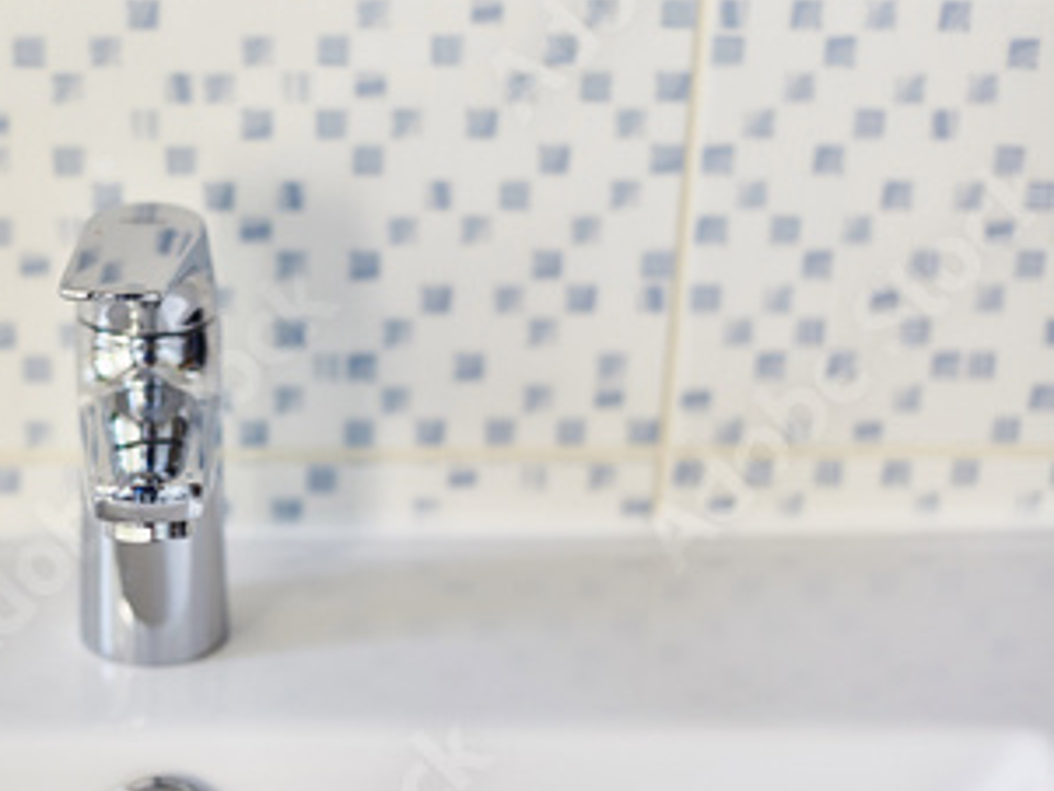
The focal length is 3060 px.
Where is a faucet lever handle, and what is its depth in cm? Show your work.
Location: (138, 257)
Edges: (64, 274), (208, 239)
Size in pixels = √((208 - 64)² + (274 - 239)²) = 148 px
Physical size ≈ 4.1 cm
Depth = focal length × physical size / size in pixels = 3060 × 4.1 / 148 = 84.8 cm
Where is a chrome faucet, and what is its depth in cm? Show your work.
Location: (148, 435)
Edges: (141, 208), (155, 659)
Size in pixels = √((155 - 141)² + (659 - 208)²) = 451 px
Physical size ≈ 12.7 cm
Depth = focal length × physical size / size in pixels = 3060 × 12.7 / 451 = 86.2 cm
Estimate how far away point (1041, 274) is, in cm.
96.0
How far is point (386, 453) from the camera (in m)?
0.982
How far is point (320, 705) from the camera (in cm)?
88.6
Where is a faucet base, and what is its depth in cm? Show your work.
Location: (152, 593)
Edges: (82, 593), (225, 589)
Size in pixels = √((225 - 82)² + (593 - 589)²) = 143 px
Physical size ≈ 4.2 cm
Depth = focal length × physical size / size in pixels = 3060 × 4.2 / 143 = 89.9 cm
